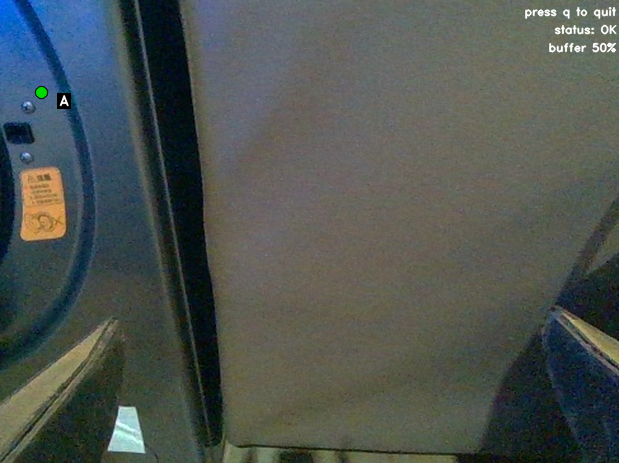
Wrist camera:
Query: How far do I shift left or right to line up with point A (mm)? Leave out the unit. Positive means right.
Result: -167
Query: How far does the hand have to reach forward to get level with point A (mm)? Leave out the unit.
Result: 250
